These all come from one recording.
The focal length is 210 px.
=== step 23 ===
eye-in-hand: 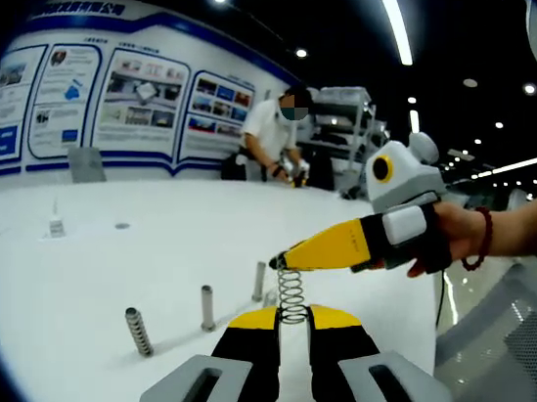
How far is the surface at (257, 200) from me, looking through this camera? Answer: 0.93 m.
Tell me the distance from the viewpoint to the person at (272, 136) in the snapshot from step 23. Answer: 1.57 m.
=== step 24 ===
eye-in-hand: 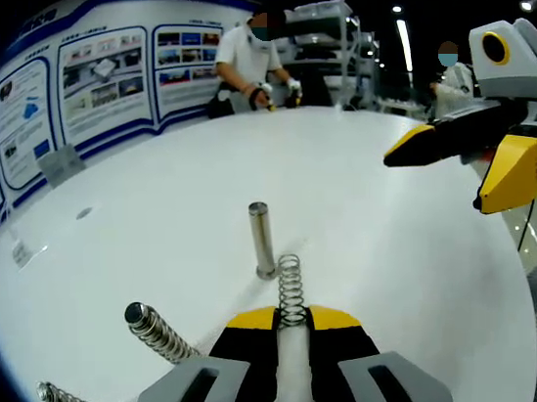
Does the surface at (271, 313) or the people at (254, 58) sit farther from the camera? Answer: The people at (254, 58).
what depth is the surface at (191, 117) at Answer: 2.17 m.
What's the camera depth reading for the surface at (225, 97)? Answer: 1.33 m.
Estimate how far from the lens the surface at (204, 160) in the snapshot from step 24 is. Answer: 0.41 m.
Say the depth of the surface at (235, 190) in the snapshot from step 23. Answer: 1.08 m.
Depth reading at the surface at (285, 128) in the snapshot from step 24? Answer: 0.65 m.
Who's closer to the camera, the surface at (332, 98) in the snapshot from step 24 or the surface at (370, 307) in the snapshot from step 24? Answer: The surface at (370, 307) in the snapshot from step 24.
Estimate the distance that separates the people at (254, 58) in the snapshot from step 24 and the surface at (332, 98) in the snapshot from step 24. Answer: 1.10 m.
